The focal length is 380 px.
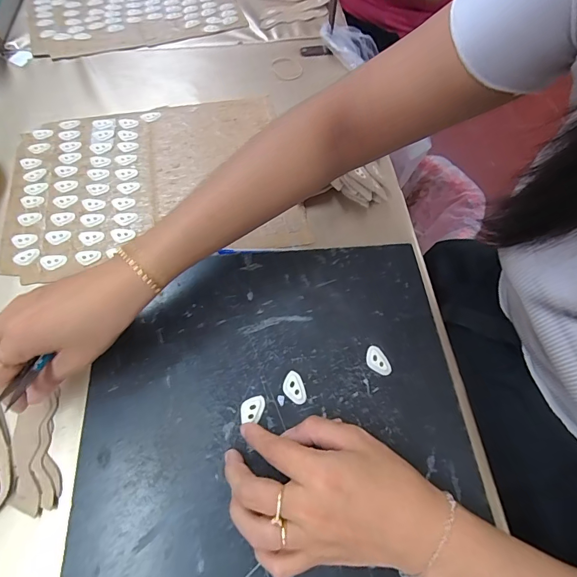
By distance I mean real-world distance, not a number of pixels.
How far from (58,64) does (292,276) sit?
1.577ft

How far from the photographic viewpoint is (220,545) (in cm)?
27.6

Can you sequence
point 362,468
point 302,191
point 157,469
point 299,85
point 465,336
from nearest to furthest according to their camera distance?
point 362,468, point 157,469, point 302,191, point 465,336, point 299,85

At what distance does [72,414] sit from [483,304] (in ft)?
1.306

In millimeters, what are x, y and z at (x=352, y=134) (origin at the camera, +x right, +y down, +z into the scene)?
(52, -126, 309)

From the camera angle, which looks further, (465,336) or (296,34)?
(296,34)

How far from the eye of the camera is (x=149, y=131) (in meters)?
0.472

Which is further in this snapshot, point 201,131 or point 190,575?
point 201,131

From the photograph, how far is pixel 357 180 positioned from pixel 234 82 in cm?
25.0

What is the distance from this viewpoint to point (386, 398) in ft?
1.072

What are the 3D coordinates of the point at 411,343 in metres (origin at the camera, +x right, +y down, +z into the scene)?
(0.109, 0.048, 0.350)

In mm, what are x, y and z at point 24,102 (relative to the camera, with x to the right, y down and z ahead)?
(-349, -245, 481)

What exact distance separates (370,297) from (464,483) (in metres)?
0.161

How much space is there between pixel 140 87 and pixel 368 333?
44.8 centimetres

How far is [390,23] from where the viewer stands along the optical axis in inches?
29.00

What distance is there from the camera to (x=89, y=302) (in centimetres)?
26.2

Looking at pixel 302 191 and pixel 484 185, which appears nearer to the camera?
pixel 302 191

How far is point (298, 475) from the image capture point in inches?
9.97

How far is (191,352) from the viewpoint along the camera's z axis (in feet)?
1.092

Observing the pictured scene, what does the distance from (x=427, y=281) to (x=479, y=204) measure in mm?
597

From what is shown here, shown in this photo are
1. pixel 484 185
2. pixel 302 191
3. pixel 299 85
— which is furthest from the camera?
pixel 484 185

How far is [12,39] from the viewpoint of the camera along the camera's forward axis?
0.530m

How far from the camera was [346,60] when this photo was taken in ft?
1.781
